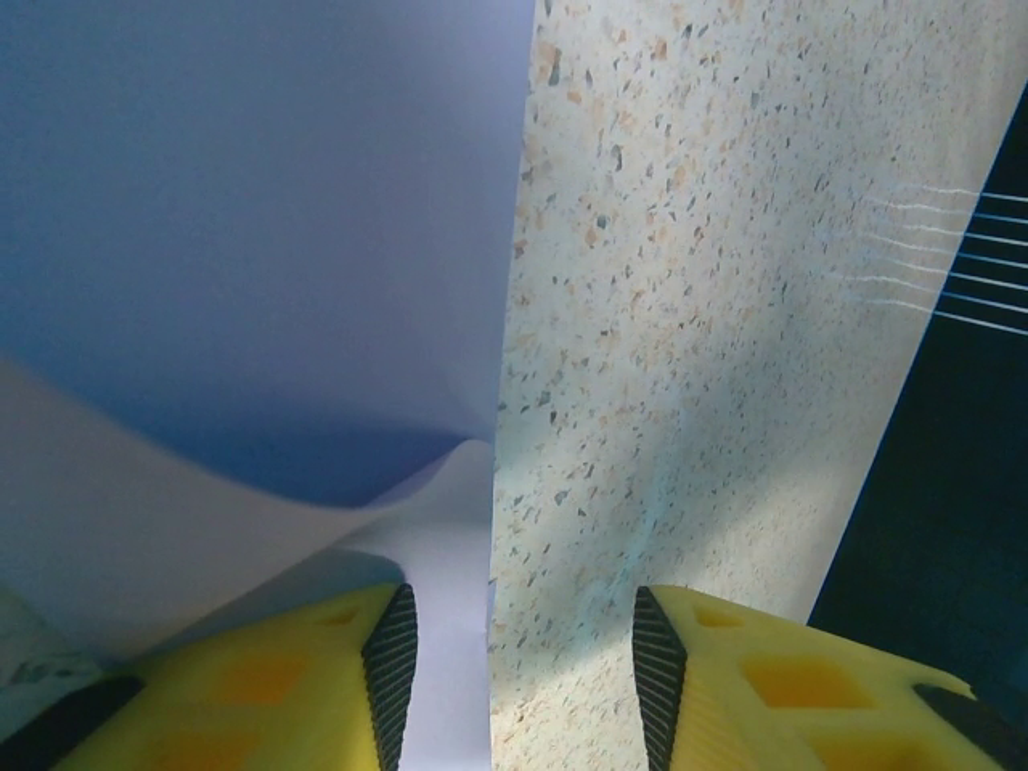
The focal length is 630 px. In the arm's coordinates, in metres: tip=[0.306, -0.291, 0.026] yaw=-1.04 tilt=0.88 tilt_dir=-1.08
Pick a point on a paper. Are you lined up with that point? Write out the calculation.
Paper: at (257, 243)
Spot straight below the gripper: (446, 563)
Offset right in the image ≈ -0.020 m
Offset up in the image ≈ 0.058 m
Image right, in the arm's axes = (cos(yaw), sin(yaw)) = (cos(-1.04), sin(-1.04)) = (0.506, -0.862)
Image up, in the arm's axes = (-sin(yaw), cos(yaw)) = (0.862, 0.506)
Move = offset right · image right + offset up · image up = -0.020 · (0.506, -0.862) + 0.058 · (0.862, 0.506) = (0.040, 0.047) m
Goal = tip + move = (0.306, -0.291) + (0.040, 0.047) = (0.346, -0.244) m
Distance to move = √(0.040² + 0.047²) = 0.062 m
Lined up (within 0.02 m)? 0.062 ≥ 0.02, so no
